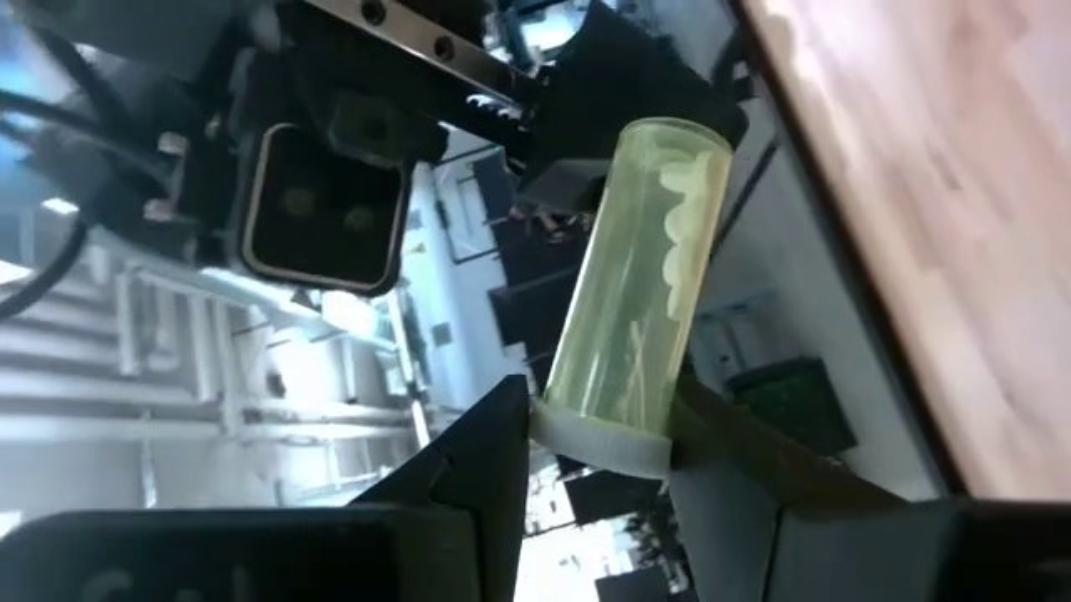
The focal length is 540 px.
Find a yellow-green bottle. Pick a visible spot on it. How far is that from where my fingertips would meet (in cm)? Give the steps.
Where the fingertips would meet: at (591, 401), depth ≈ 11.0 cm
Yellow-green bottle: at (645, 276), depth ≈ 9.7 cm
Ahead = object depth - fingertip depth = 9.7 - 11.0 = -1.3 cm
Right of the fingertips ≈ 0.8 cm
Down from the fingertips ≈ -2.4 cm
Total distance = sqrt(ahead^2 + right^2 + down^2) = sqrt((-1.3)^2 + 0.8^2 + (-2.4)^2) = 2.8 cm
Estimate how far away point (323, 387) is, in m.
3.536
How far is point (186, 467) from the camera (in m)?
2.476
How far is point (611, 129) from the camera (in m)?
0.146
